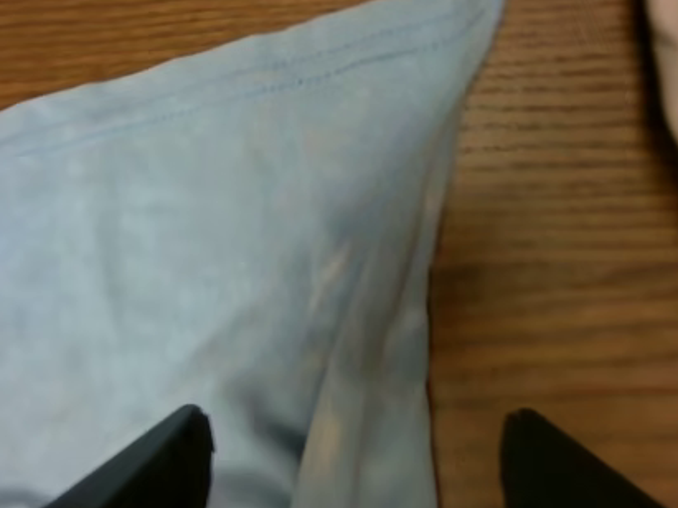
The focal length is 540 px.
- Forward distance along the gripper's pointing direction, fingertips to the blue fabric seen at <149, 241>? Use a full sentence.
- Ignoring sideways offset, the blue fabric seen at <149, 241> is ahead of the fingertips along the approach axis by 68 mm.
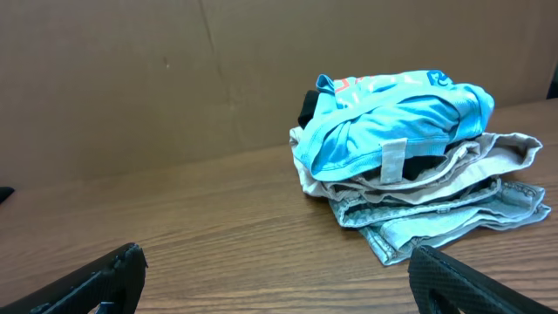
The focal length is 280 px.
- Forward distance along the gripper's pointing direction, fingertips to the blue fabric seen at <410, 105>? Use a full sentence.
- Ignoring sideways offset, the blue fabric seen at <410, 105> is ahead of the fingertips along the approach axis by 232 mm.
